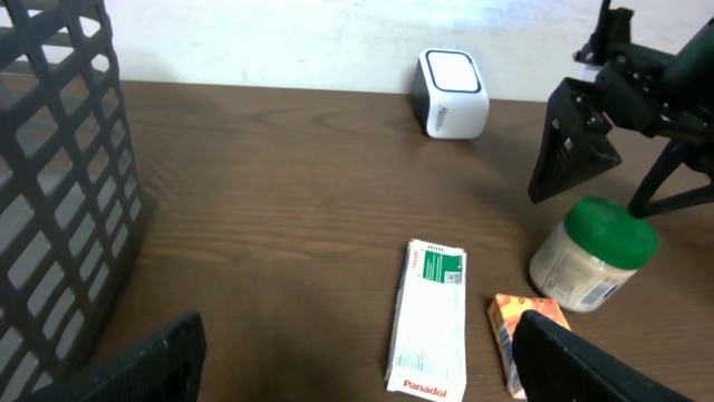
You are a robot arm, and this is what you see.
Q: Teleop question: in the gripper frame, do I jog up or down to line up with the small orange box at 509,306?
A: down
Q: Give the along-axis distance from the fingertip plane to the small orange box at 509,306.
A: 5.9 inches
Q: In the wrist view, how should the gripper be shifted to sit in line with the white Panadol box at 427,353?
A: right by 1.9 inches, then down by 5.4 inches
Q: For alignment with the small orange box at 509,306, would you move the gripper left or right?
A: right
